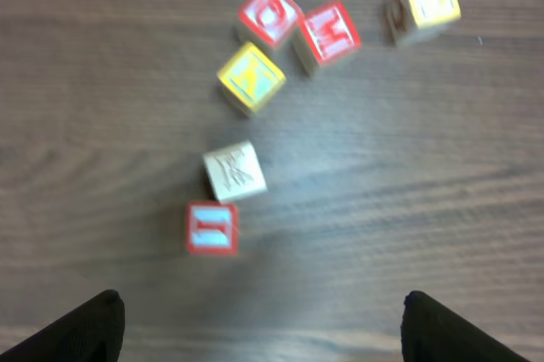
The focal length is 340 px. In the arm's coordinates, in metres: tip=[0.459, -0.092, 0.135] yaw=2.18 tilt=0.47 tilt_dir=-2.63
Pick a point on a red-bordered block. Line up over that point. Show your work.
Red-bordered block: pixel (211, 216)
Spot straight below the gripper: (246, 241)
Error right in the picture ≈ -0.021 m
Error up in the picture ≈ 0.018 m
Picture right, in the arm's axes = (cos(yaw), sin(yaw)) = (cos(2.18), sin(2.18)) = (-0.572, 0.820)
Picture up, in the arm's axes = (-sin(yaw), cos(yaw)) = (-0.820, -0.572)
Move = error right × picture right + error up × picture up = -0.021 × (-0.572, 0.820) + 0.018 × (-0.820, -0.572) = (-0.003, -0.028) m
Target = tip + move = (0.459, -0.092) + (-0.003, -0.028) = (0.456, -0.120) m
Length of the move = √((-0.003)² + (-0.028)²) = 0.028 m
Lined up to begin with (within 0.02 m)? 0.028 ≥ 0.02, so no
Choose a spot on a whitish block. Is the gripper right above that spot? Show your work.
Whitish block: pixel (232, 164)
Spot straight below the gripper: (246, 241)
Error right in the picture ≈ -0.009 m
Error up in the picture ≈ 0.050 m
Picture right, in the arm's axes = (cos(yaw), sin(yaw)) = (cos(2.18), sin(2.18)) = (-0.572, 0.820)
Picture up, in the arm's axes = (-sin(yaw), cos(yaw)) = (-0.820, -0.572)
Move = error right × picture right + error up × picture up = -0.009 × (-0.572, 0.820) + 0.050 × (-0.820, -0.572) = (-0.036, -0.036) m
Target = tip + move = (0.459, -0.092) + (-0.036, -0.036) = (0.423, -0.128) m
Length of the move = √((-0.036)² + (-0.036)²) = 0.051 m
Lined up (within 0.02 m)? 0.051 ≥ 0.02, so no
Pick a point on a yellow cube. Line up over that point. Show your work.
Yellow cube: pixel (251, 78)
Spot straight below the gripper: (246, 241)
Error right in the picture ≈ 0.002 m
Error up in the picture ≈ 0.102 m
Picture right, in the arm's axes = (cos(yaw), sin(yaw)) = (cos(2.18), sin(2.18)) = (-0.572, 0.820)
Picture up, in the arm's axes = (-sin(yaw), cos(yaw)) = (-0.820, -0.572)
Move = error right × picture right + error up × picture up = 0.002 × (-0.572, 0.820) + 0.102 × (-0.820, -0.572) = (-0.085, -0.057) m
Target = tip + move = (0.459, -0.092) + (-0.085, -0.057) = (0.374, -0.149) m
Length of the move = √((-0.085)² + (-0.057)²) = 0.102 m
Lined up to begin with (within 0.02 m)? 0.102 ≥ 0.02, so no
